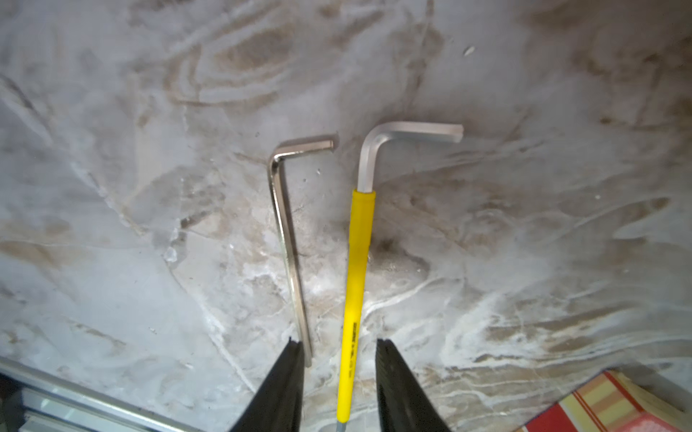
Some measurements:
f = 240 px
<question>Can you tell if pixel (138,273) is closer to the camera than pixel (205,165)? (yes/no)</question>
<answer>no</answer>
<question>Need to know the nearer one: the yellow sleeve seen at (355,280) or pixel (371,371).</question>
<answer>the yellow sleeve seen at (355,280)</answer>
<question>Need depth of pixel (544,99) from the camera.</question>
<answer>about 8.5 cm</answer>
